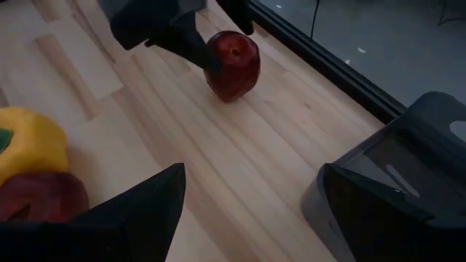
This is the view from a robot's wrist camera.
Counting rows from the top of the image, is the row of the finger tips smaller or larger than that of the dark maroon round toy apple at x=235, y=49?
Larger.

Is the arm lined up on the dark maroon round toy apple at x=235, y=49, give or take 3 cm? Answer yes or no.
No.

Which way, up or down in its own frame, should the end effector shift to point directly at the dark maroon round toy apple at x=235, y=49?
Up.

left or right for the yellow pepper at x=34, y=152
Left.

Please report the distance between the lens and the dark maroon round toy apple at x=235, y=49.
27.0 cm.

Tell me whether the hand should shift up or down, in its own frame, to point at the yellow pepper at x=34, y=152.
Down.

